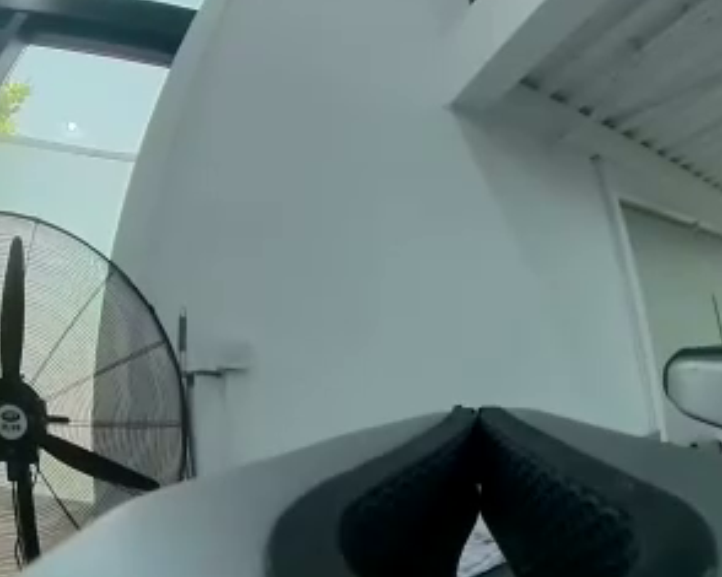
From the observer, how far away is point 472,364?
1.26 metres

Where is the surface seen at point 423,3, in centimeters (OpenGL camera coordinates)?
(25.3, 150.6, -161.1)

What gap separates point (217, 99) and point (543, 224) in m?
1.43

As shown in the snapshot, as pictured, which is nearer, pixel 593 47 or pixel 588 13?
pixel 588 13

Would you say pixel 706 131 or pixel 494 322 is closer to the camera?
pixel 494 322

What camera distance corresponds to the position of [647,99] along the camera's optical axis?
1540mm

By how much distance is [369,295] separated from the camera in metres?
1.20

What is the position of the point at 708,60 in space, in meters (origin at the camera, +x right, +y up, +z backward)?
(1.753, 1.189, -1.141)

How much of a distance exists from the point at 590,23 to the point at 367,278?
1.51 metres

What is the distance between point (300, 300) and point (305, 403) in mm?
293

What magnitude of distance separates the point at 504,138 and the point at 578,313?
3.002 feet

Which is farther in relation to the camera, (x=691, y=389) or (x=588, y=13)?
(x=588, y=13)

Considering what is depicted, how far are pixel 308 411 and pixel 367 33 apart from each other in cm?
151.3

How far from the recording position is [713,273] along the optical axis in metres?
2.41

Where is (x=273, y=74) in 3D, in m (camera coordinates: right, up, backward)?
(-0.349, 0.755, -1.241)

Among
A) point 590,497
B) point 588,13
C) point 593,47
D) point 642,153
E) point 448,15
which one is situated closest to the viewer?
point 590,497

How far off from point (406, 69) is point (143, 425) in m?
1.56

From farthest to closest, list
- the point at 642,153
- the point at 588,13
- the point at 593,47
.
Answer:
1. the point at 642,153
2. the point at 593,47
3. the point at 588,13

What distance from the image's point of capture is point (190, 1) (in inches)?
57.39

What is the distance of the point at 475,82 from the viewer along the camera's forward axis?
4.544ft

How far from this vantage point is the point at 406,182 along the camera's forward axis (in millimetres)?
1334

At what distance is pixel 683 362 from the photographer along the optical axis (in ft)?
0.37

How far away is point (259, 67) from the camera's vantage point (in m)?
1.23
